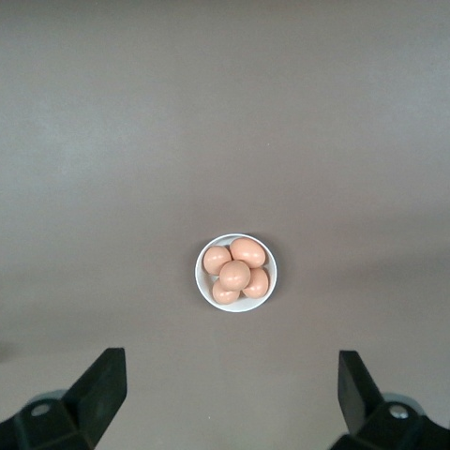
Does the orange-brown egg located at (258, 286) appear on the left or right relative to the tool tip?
right
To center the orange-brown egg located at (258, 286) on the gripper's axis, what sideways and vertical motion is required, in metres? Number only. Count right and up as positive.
(0.012, -0.066)
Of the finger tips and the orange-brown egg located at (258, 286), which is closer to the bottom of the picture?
the finger tips
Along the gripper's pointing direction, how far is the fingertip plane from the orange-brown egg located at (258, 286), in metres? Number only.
0.348
